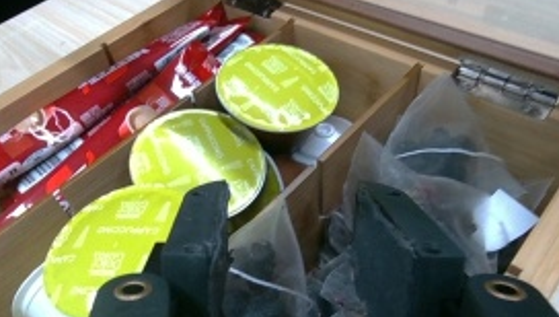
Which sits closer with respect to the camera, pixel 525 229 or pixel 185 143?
pixel 525 229

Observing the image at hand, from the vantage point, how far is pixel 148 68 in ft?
0.66

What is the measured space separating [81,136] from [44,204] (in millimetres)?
42

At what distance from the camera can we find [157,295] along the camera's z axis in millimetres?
62

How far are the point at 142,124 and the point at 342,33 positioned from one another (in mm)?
100

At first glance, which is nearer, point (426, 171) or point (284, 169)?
point (426, 171)

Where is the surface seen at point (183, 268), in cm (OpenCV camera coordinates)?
(-1.5, 1.8, 6.9)

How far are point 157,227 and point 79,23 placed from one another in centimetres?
33.4

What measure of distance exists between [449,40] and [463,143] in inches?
1.77

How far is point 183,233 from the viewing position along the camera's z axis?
0.07 m

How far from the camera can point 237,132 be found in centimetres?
18.4

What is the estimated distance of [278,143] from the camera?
188 mm

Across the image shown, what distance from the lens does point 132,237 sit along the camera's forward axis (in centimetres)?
13.6

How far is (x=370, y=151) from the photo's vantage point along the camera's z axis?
14.6 centimetres

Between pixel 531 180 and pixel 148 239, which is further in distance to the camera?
pixel 531 180

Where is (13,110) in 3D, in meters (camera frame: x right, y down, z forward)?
(-0.125, -0.023, 0.202)

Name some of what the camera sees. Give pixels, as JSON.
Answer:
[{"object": "clear tea bag", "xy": [276, 301]}]

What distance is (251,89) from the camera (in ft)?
0.62
